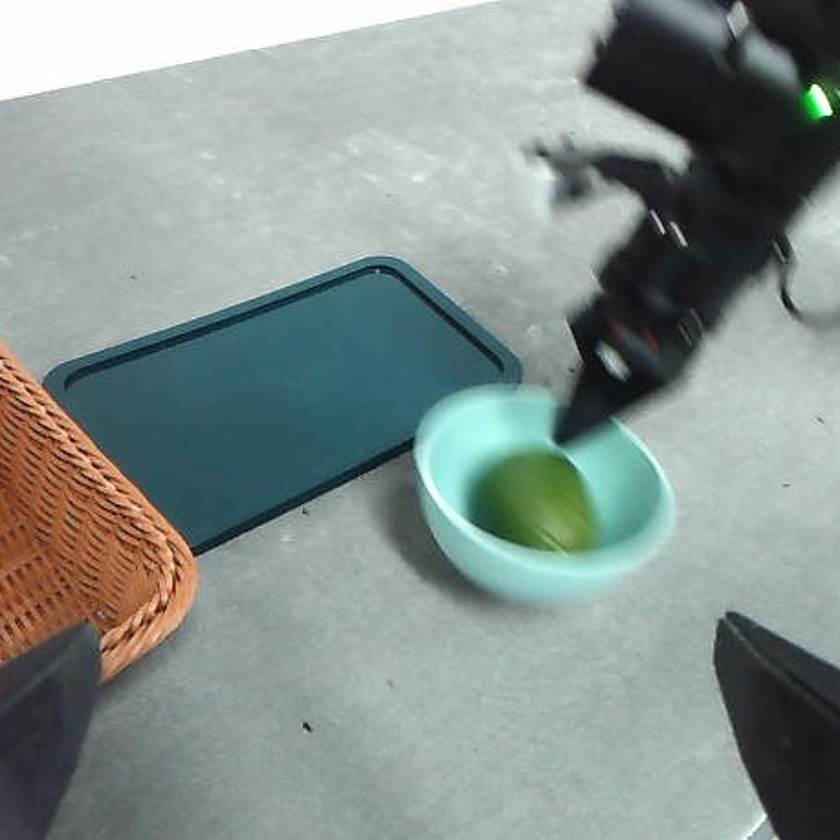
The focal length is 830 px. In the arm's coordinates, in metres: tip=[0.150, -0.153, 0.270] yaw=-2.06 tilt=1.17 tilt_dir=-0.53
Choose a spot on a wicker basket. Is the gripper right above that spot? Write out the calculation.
Wicker basket: at (61, 545)
Spot straight below the gripper: below the picture
Offset right in the picture ~ -0.153 m
Offset up in the picture ~ 0.189 m
Picture right, in the arm's axes = (cos(yaw), sin(yaw)) = (cos(-2.06), sin(-2.06)) = (-0.470, -0.883)
Picture up, in the arm's axes = (-sin(yaw), cos(yaw)) = (0.883, -0.470)
Move = offset right * picture right + offset up * picture up = -0.153 * (-0.470, -0.883) + 0.189 * (0.883, -0.470) = (0.239, 0.046) m
Goal = tip + move = (0.150, -0.153) + (0.239, 0.046) = (0.389, -0.107) m
Distance to move = sqrt(0.239**2 + 0.046**2) = 0.243 m
Lined up (within 0.02 m)? 0.243 >= 0.02, so no
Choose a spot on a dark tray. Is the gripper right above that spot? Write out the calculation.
Dark tray: at (241, 411)
Spot straight below the gripper: below the picture
Offset right in the picture ~ -0.084 m
Offset up in the picture ~ 0.302 m
Picture right, in the arm's axes = (cos(yaw), sin(yaw)) = (cos(-2.06), sin(-2.06)) = (-0.470, -0.883)
Picture up, in the arm's axes = (-sin(yaw), cos(yaw)) = (0.883, -0.470)
Move = offset right * picture right + offset up * picture up = -0.084 * (-0.470, -0.883) + 0.302 * (0.883, -0.470) = (0.306, -0.068) m
Goal = tip + move = (0.150, -0.153) + (0.306, -0.068) = (0.456, -0.221) m
Distance to move = sqrt(0.306**2 + (-0.068)**2) = 0.313 m
Lined up (within 0.02 m)? 0.313 >= 0.02, so no
